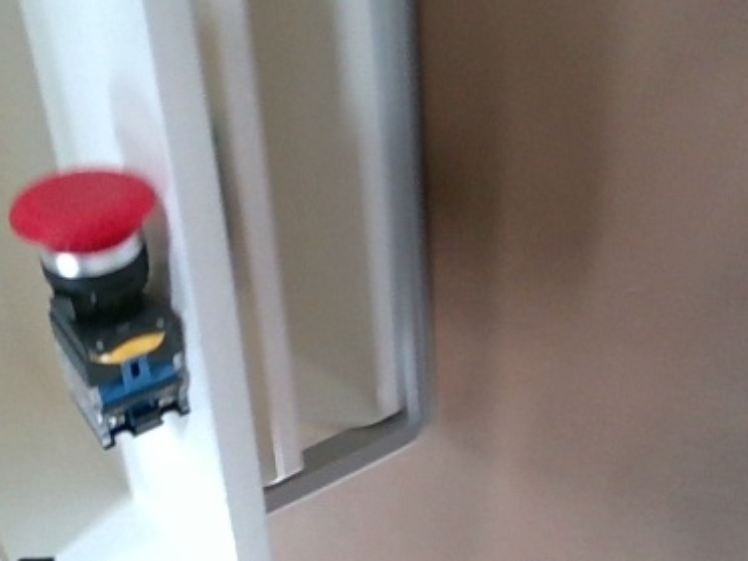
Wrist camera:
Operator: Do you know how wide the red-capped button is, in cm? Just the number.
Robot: 3.9
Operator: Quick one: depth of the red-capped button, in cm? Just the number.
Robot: 21.5
